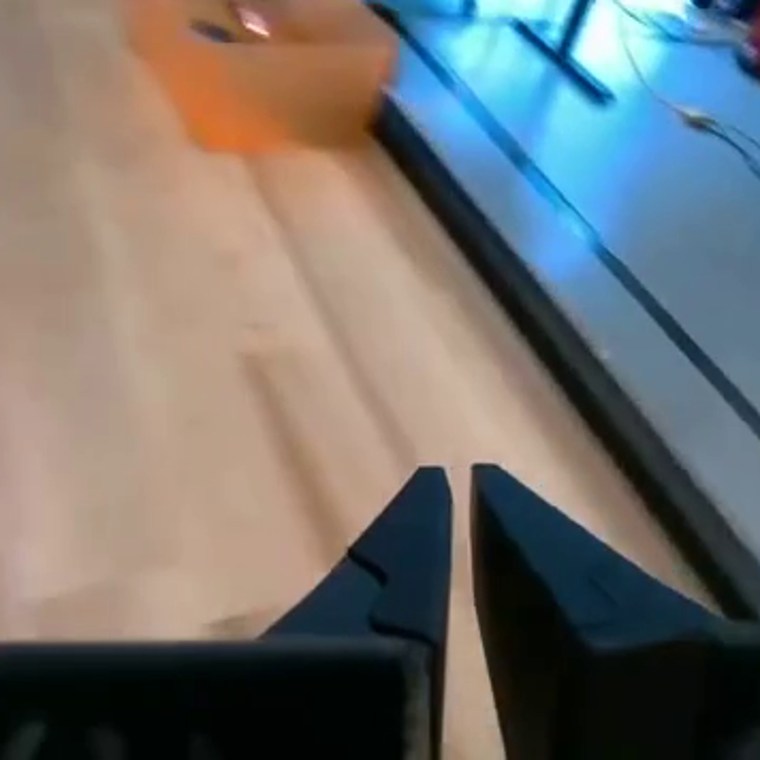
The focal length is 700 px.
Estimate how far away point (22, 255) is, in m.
0.31
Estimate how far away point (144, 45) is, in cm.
44.1
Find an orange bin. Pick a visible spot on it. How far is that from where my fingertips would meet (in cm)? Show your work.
Where the fingertips would meet: pixel (462, 495), depth ≈ 10.9 cm
Orange bin: pixel (270, 95), depth ≈ 39.1 cm
Forward = object depth - fingertip depth = 39.1 - 10.9 = 28.2 cm
Right of the fingertips ≈ -8.1 cm
Down from the fingertips ≈ -17.8 cm
Total distance = sqrt(forward^2 + right^2 + down^2) = sqrt(28.2^2 + (-8.1)^2 + (-17.8)^2) = 34.3 cm
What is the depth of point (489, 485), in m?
0.10
